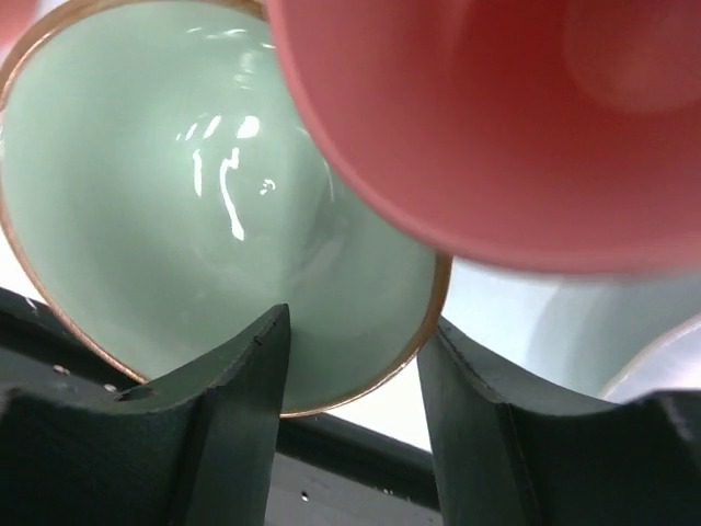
**Question:** What's the range from the camera to pixel (222, 464)? Report lengths in mm. Roughly is fine. Reply in plain English.
**Answer:** By my estimate, pixel (222, 464) is 75 millimetres from the camera.

**Question:** Tell me the distance from the camera to pixel (229, 223). Report lengths in mm. Roughly is fine. Reply in plain English.
**Answer:** From where the picture was taken, pixel (229, 223) is about 156 millimetres away.

**Question:** Pixel (126, 122) is it farther from camera than pixel (256, 507)? True or false?
**Answer:** True.

**Question:** What is the depth value of pixel (397, 339)? Report lengths in mm. Roughly is fine. Reply in plain English.
**Answer:** In camera coordinates, pixel (397, 339) has a depth of 122 millimetres.

**Question:** Judging by depth only, is pixel (207, 402) nearer to the viewer than pixel (431, 302)? True or false?
**Answer:** True.

